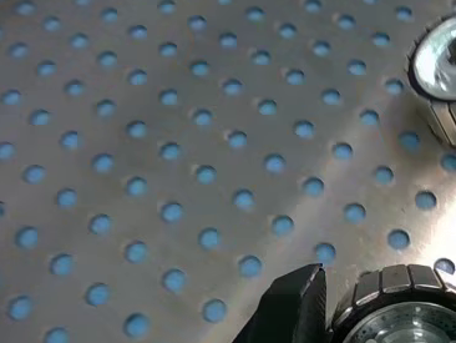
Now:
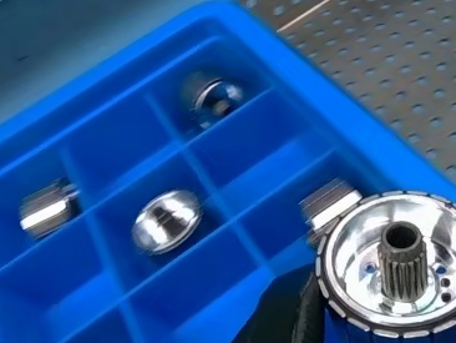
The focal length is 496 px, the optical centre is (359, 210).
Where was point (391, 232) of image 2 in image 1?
on the gripper
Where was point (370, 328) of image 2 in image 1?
moved
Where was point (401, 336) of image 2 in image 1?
moved
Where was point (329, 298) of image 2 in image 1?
on the gripper
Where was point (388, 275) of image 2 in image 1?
moved
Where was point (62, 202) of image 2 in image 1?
out of view
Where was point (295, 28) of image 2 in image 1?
out of view
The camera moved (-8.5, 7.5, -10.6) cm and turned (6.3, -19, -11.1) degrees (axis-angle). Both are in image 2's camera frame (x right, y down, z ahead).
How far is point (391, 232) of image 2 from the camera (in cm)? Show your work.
Same point in image 1: it moves with the camera, so can't triangulate
Estimated depth: about 10.0 cm
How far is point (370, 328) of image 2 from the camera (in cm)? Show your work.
Same point in image 1: it moved, so can't triangulate
Estimated depth: about 9.3 cm
